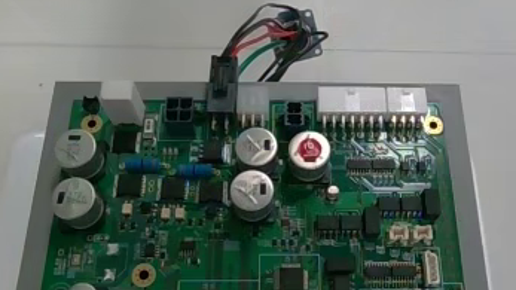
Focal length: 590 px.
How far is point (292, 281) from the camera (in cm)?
24.0
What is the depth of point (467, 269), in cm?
24.3
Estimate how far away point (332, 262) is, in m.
0.24
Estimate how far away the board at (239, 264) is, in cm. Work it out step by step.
Actual size ≈ 17.3 cm
Opposite edges: (45, 267), (461, 262)
Size in pixels = √((461 − 45)² + (267 − 262)²) = 416 px
Distance from the camera = focal length × actual size / size in pixels = 590 × 17.3 / 416 = 24.5 cm
